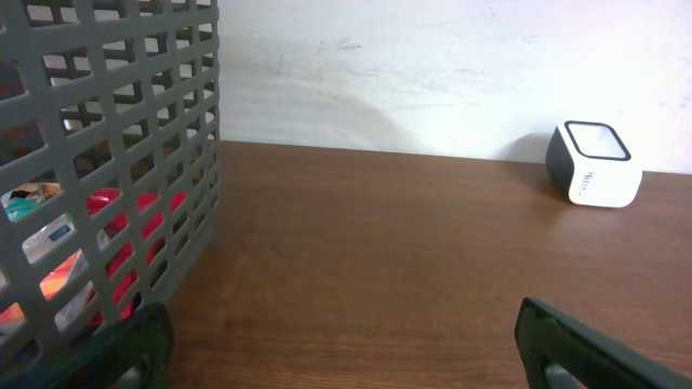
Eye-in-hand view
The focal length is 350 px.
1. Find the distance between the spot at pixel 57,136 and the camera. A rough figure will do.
6 in.
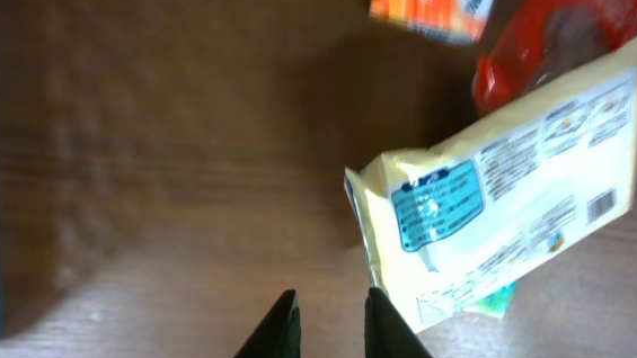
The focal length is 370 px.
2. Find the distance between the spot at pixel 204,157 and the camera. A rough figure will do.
11 in.
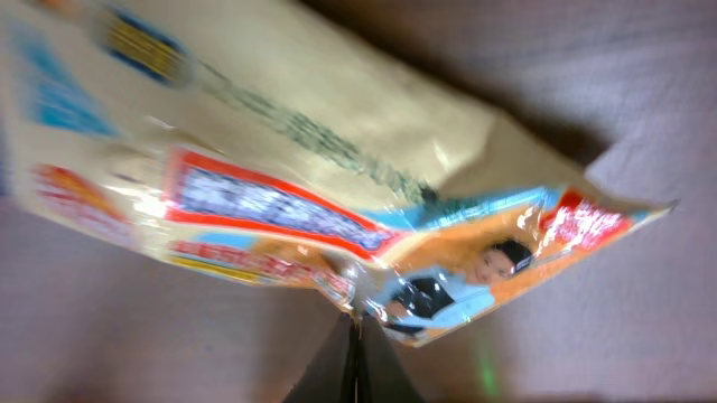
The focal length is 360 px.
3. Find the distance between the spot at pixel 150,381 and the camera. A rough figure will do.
12 in.
